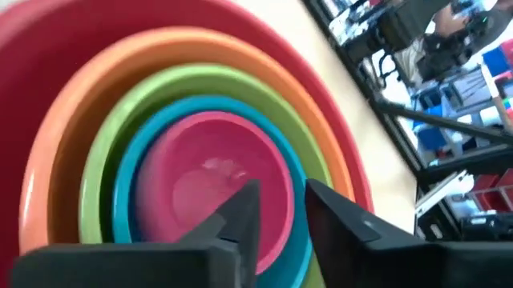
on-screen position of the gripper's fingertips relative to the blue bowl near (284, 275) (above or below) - Above.
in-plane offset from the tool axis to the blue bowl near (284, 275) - Right by 0.9 cm and down by 10.1 cm.
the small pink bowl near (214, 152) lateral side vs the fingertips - Left.
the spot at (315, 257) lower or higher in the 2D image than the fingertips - Lower.
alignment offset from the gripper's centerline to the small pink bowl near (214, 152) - Left by 4.8 cm and down by 2.3 cm.
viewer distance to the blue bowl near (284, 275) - 19.2 cm.
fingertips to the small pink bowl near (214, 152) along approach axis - 10.5 cm.
